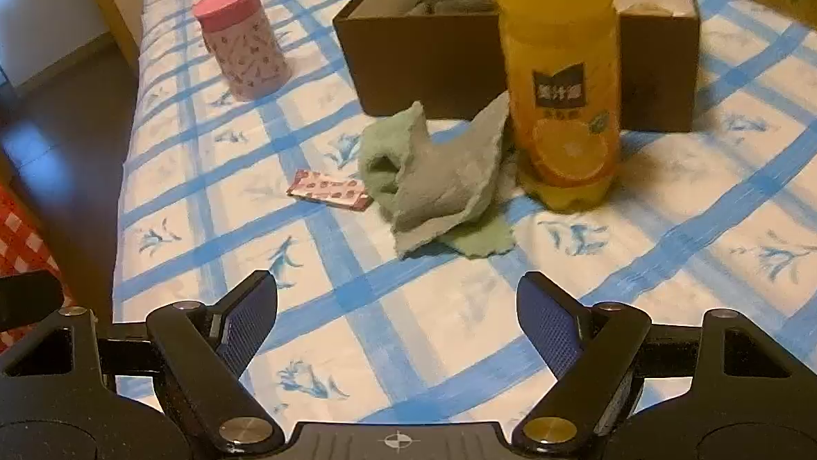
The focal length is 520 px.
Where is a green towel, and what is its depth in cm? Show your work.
Position in the image: (434, 191)
Edge pixels: (364, 180), (498, 174)
Size in pixels = √((498 − 364)² + (180 − 174)²) = 134 px
Real size ≈ 10.8 cm
Distance from the camera = focal length × real size / size in pixels = 520 × 10.8 / 134 = 41.9 cm
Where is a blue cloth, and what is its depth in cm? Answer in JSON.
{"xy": [805, 203], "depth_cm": 32.4}
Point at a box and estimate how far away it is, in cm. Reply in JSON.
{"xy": [439, 59], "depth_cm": 47.6}
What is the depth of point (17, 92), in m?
2.628
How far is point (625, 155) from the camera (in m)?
0.429
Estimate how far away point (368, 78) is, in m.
0.532
